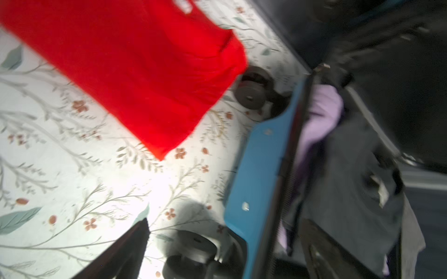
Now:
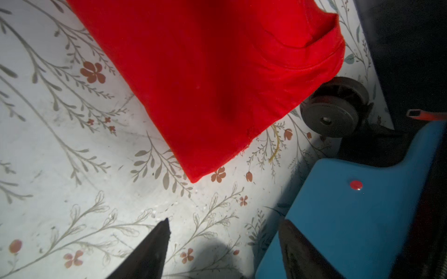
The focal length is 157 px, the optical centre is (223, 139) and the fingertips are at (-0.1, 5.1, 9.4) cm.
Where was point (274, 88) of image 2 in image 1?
[204, 86]
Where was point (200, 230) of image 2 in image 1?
[175, 194]
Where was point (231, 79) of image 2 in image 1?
[169, 87]
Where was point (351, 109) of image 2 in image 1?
[258, 86]
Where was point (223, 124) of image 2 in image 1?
[171, 117]
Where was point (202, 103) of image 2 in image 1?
[152, 106]
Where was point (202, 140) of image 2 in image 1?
[159, 130]
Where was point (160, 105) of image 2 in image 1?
[125, 115]
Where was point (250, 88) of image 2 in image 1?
[185, 90]
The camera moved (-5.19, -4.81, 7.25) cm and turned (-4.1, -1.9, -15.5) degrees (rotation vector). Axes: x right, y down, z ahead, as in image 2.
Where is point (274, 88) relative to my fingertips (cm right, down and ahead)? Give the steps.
In image 1: (204, 86)
Lens distortion: small
With the camera's turn undone = (204, 86) rotated by (4.1, 1.9, 15.5) degrees = (225, 71)
Disparity in x = 225 - 274 = -49 px
Pixels from centre = 225 - 223 = 2 px
Depth = (focal length * move right - pixels from centre * move ahead) / disparity = (157 * (-5.19) - 2 * 7.25) / (-49) = (-814.83 - 14.5) / (-49) = -829.33 / (-49) = 16.9 cm
Right of the camera ≈ 5.5 cm
Down from the camera ≈ -5.2 cm
Offset = (right, down, depth) - fingertips = (5.5, -5.2, 16.9) - (-0.1, 5.1, 9.4) = (5.6, -10.3, 7.5) cm
Between the fingers? no
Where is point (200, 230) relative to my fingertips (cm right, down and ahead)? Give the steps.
In image 1: (175, 194)
Lens distortion: small
With the camera's turn undone = (175, 194) rotated by (4.1, 1.9, 15.5) degrees = (170, 168)
Disparity in y = 168 - 230 = -62 px
Pixels from centre = 168 - 139 = 29 px
Depth = (focal length * move down - pixels from centre * move ahead) / disparity = (157 * (-4.81) - 29 * 7.25) / (-62) = (-755.17 - 210.25) / (-62) = -965.42 / (-62) = 15.6 cm
Right of the camera ≈ -2.3 cm
Down from the camera ≈ 8.5 cm
Offset = (right, down, depth) - fingertips = (-2.3, 8.5, 15.6) - (-0.1, 5.1, 9.4) = (-2.2, 3.4, 6.2) cm
Between the fingers? no
